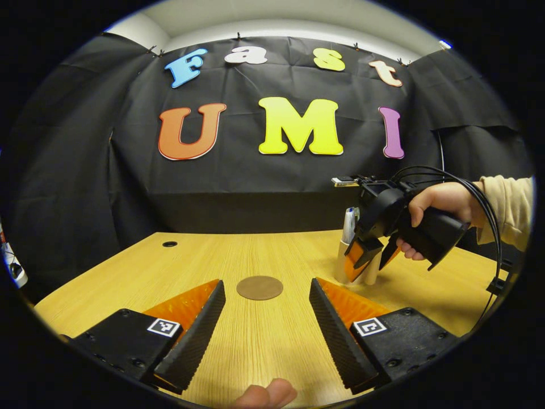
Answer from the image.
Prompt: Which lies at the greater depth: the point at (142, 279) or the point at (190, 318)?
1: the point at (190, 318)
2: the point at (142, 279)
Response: 2

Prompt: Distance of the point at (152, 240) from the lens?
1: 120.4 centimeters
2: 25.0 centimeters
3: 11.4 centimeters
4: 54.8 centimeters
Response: 4

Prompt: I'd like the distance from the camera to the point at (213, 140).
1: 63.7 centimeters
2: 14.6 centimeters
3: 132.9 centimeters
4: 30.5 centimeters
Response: 1

